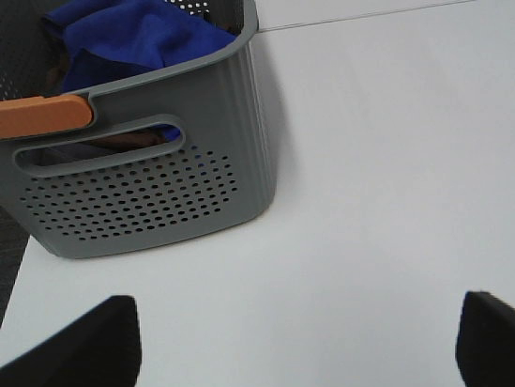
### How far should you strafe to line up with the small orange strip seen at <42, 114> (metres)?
left 0.161 m

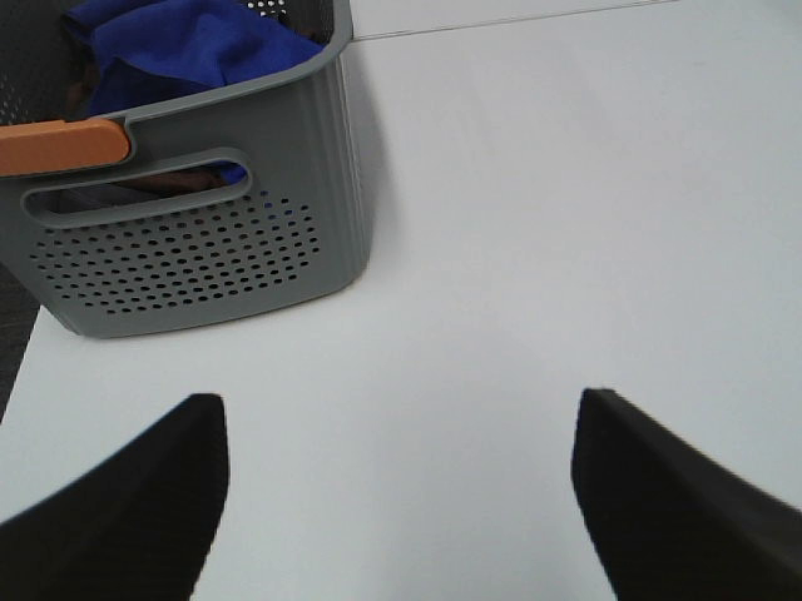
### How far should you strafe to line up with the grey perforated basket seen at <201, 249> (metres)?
left 0.119 m

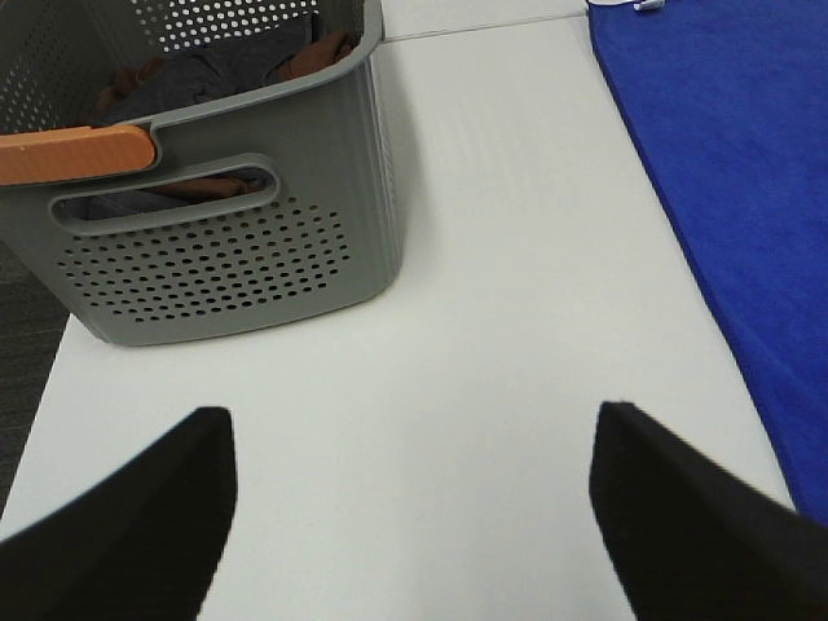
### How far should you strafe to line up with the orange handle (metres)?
left 0.159 m

